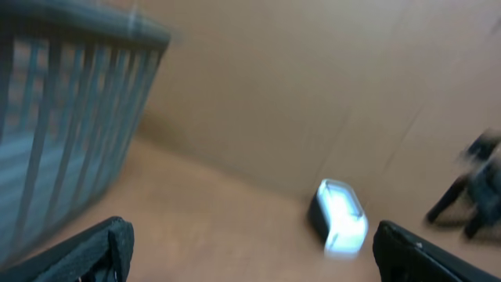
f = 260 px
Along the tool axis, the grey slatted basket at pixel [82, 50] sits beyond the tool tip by fourteen centimetres.
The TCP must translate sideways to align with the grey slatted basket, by fourteen centimetres left.
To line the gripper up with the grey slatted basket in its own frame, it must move five centimetres up.
